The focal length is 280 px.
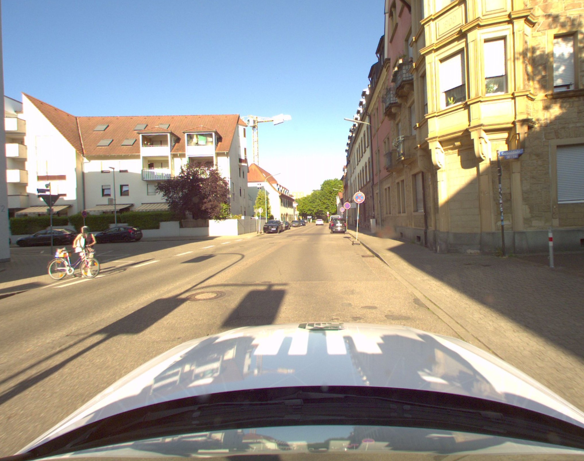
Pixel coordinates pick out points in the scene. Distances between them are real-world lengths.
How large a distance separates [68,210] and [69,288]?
29229 millimetres

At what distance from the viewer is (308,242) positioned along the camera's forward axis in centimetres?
1836

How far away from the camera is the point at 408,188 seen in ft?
44.9

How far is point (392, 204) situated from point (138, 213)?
28510 mm

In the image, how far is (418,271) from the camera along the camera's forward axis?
7.77m

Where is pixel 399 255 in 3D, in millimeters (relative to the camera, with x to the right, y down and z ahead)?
(4079, 933, 10169)

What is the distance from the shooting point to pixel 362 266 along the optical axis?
9.08 metres

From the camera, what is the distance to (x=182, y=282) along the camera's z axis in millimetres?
8785

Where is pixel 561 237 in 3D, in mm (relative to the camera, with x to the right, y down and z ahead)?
(8372, 233, 7893)

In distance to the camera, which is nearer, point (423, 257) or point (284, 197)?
point (423, 257)

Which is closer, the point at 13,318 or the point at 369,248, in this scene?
the point at 13,318

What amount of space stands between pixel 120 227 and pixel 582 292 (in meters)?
33.9

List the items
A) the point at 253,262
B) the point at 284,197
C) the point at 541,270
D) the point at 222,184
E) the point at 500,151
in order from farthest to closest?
the point at 284,197, the point at 222,184, the point at 253,262, the point at 500,151, the point at 541,270

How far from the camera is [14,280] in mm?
10889

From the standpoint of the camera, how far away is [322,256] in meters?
11.8

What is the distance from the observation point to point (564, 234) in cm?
786

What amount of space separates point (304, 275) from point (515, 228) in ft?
22.6

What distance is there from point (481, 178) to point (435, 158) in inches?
63.6

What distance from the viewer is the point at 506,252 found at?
27.2 ft

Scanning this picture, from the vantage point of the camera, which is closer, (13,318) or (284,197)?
(13,318)

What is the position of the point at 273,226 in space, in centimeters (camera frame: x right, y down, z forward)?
(-199, -56, 3329)

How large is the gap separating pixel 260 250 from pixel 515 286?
11.9 meters

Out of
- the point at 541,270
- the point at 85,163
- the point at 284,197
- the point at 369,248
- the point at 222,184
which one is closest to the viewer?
the point at 541,270
